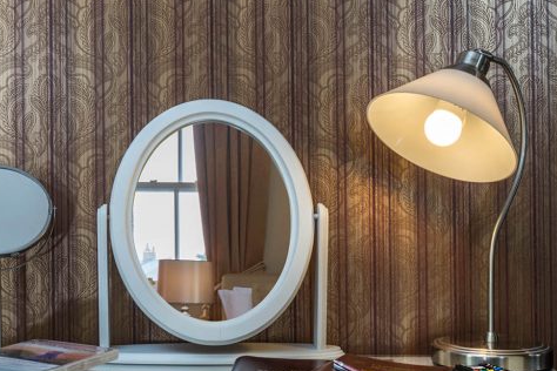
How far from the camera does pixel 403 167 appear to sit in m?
1.71

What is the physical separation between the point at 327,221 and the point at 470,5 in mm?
598

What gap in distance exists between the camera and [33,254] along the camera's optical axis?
167 centimetres

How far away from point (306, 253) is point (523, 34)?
71 cm

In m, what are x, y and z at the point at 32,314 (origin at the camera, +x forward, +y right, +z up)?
(1.66, -0.56, -0.29)

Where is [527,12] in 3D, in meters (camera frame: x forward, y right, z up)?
(1.72, 0.56, 0.39)

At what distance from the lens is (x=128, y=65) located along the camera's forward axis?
1.69 m

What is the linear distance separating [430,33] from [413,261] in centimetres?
52

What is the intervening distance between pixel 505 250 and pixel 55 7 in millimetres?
1158

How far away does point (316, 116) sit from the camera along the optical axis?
5.59ft

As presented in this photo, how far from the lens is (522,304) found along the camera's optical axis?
67.0 inches

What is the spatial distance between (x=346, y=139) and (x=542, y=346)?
2.00ft

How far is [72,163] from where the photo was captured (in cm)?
168

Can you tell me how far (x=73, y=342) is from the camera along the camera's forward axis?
161 centimetres

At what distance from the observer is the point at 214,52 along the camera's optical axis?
170 cm

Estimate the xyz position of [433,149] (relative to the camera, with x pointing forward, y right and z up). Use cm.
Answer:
(159, 33, 7)

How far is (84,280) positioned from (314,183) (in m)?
0.57

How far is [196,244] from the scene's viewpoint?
155cm
